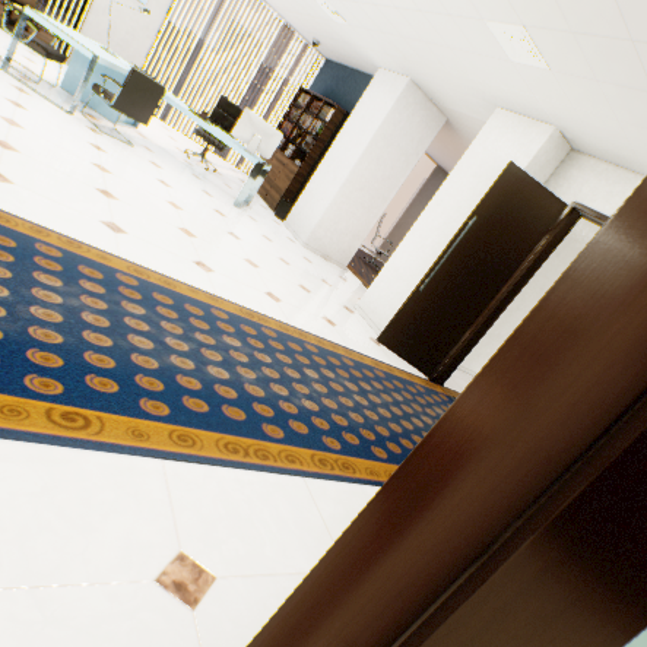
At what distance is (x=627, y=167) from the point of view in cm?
454

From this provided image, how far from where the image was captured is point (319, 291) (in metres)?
6.04

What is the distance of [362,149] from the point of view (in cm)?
758

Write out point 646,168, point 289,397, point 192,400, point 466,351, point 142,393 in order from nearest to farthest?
point 142,393
point 192,400
point 289,397
point 646,168
point 466,351

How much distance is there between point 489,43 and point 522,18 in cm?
78

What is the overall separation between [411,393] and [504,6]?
3.30 m

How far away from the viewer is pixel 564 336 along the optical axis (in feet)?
2.61

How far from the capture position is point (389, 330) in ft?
18.3

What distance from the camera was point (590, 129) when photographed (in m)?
4.39

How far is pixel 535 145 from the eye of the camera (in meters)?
5.06

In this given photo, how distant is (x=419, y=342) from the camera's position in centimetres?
552

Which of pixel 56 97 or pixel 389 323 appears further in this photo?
pixel 56 97

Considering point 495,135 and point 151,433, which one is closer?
point 151,433

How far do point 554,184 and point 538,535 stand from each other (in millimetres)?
5353

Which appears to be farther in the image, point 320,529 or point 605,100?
point 605,100

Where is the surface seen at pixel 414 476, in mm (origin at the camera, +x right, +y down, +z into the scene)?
(190, 321, 938)

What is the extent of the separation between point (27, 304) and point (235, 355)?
1.17 m

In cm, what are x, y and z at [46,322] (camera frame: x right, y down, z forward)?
(-128, 1, 230)

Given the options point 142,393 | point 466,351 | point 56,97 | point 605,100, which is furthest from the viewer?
point 56,97

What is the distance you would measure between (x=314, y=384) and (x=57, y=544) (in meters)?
2.17

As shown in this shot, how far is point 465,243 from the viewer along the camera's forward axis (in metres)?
5.20

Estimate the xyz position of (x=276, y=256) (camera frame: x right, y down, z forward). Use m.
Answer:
(-0.59, -0.85, 6.27)

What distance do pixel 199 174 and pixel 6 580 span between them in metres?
7.34
